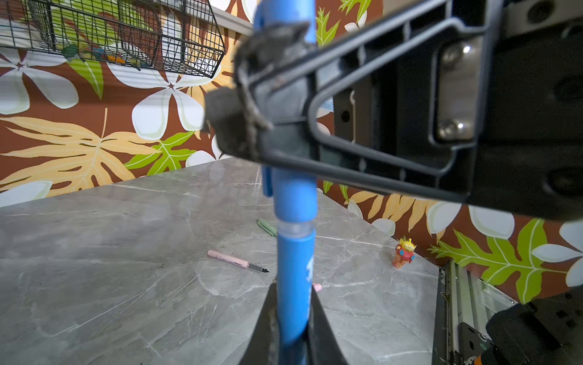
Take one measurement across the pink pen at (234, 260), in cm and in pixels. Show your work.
Real size ≈ 12.2 cm
Edge pixels: (207, 251), (268, 272)
Apparent size = √((268 - 207)² + (272 - 251)²) = 65 px
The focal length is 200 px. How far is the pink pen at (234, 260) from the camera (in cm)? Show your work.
Depth = focal length · real size / apparent size = 200 · 12.2 / 65 = 37.5 cm
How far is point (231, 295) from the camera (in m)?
0.346
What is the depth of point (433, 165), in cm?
6.8
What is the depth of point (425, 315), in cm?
41.4
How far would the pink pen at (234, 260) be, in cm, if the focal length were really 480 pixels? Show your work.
Depth = focal length · real size / apparent size = 480 · 12.2 / 65 = 90.1 cm
